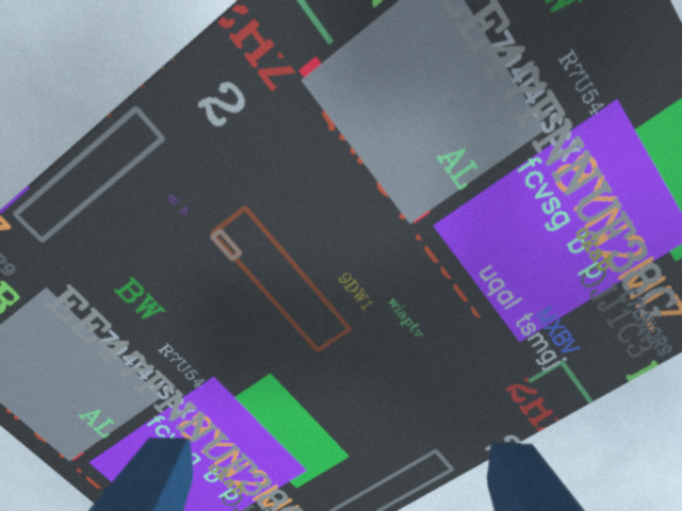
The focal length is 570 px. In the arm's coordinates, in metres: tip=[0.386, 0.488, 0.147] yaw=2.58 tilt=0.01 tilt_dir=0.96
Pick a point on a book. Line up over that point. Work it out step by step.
Book: pixel (352, 248)
Going straight down, the gripper lands at: (342, 298)
Offset right in the picture ≈ 0.003 m
Offset up in the picture ≈ 0.016 m
Picture right, in the arm's axes = (cos(yaw), sin(yaw)) = (cos(2.58), sin(2.58)) = (-0.846, 0.533)
Picture up, in the arm's axes = (-sin(yaw), cos(yaw)) = (-0.533, -0.846)
Move = offset right · picture right + offset up · picture up = 0.003 · (-0.846, 0.533) + 0.016 · (-0.533, -0.846) = (-0.011, -0.012) m
New position = tip + move = (0.386, 0.488) + (-0.011, -0.012) = (0.375, 0.476) m
Length of the move = √((-0.011)² + (-0.012)²) = 0.016 m
Already lined up (within 0.02 m)? 0.016 < 0.02, so yes
